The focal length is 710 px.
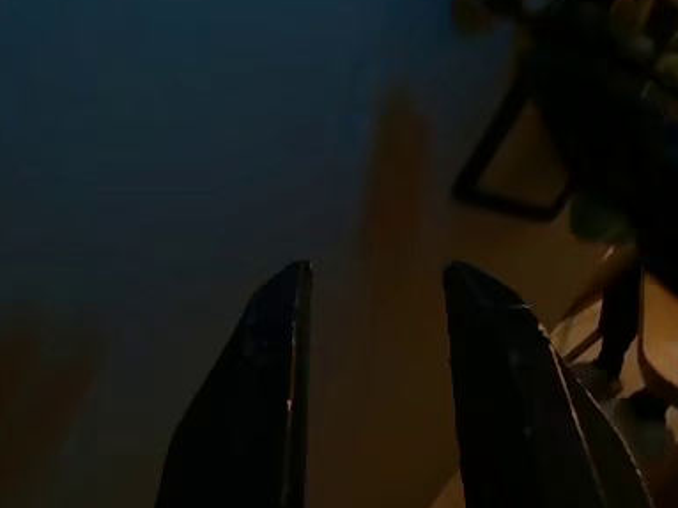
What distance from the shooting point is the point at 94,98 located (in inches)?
5.15

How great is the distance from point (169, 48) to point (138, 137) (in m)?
0.020

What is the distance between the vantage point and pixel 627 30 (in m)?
0.228

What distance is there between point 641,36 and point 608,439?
19.9cm

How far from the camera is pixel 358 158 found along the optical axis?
0.206 m

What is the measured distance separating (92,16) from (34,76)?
0.015m

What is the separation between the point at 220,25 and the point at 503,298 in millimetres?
83

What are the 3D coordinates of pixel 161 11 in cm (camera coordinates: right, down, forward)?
(-3.3, -4.5, 12.9)

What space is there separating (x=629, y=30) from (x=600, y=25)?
0.050 ft

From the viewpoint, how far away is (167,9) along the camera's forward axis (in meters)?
0.129

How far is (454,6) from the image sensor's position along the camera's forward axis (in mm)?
191

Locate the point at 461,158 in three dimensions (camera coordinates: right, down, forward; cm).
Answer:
(4.1, -3.3, 24.1)

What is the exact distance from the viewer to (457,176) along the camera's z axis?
0.811 feet

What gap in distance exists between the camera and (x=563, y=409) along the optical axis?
0.078m

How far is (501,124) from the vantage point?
0.244m

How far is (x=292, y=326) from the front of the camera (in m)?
0.090

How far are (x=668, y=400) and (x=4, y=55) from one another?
0.558m

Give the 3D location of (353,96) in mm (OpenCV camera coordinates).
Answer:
(4, -42, 186)
